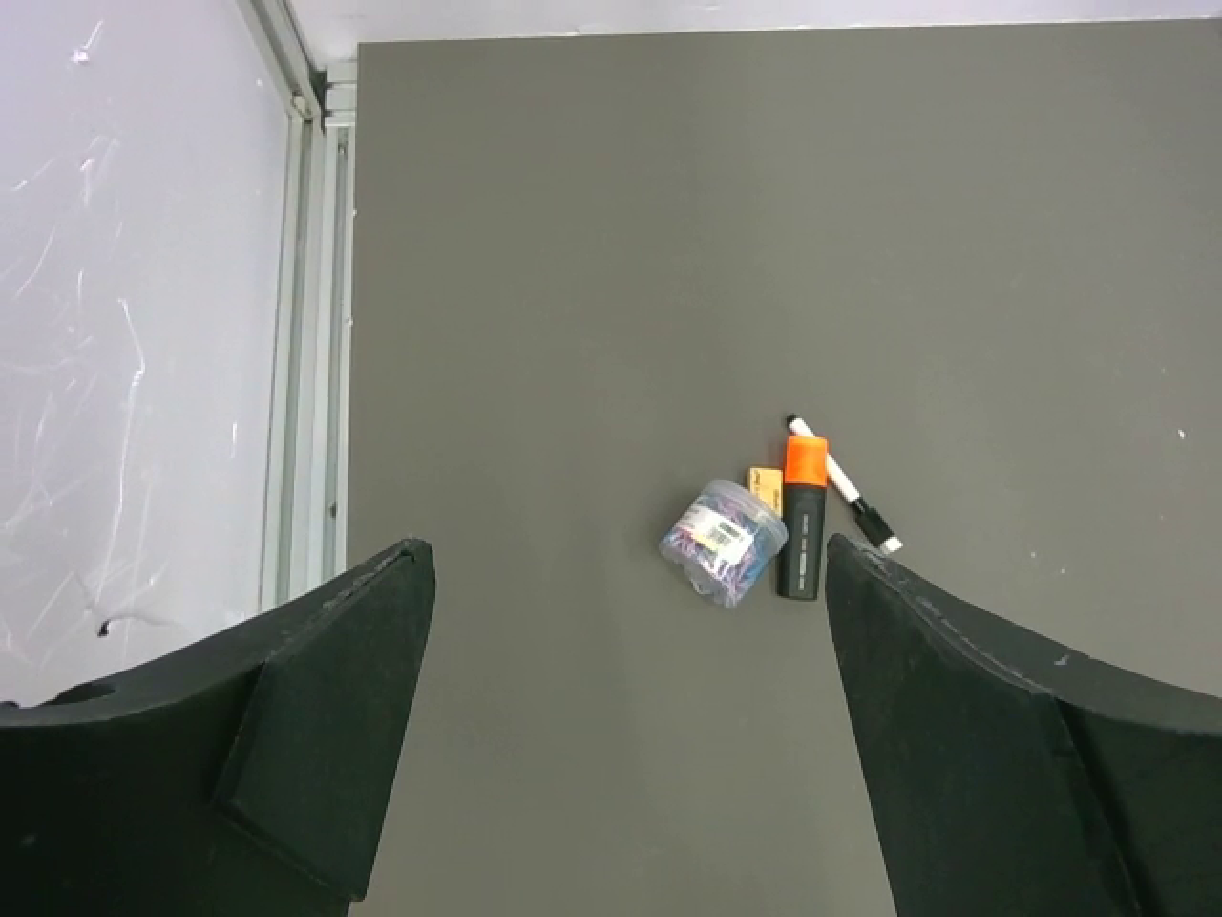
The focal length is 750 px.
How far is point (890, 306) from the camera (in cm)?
55.2
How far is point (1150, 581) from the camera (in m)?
0.49
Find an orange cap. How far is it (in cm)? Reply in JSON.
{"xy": [804, 449], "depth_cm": 48.6}
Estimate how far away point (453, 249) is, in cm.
55.0
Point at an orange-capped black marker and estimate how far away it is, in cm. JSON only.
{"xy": [804, 501], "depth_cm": 47.7}
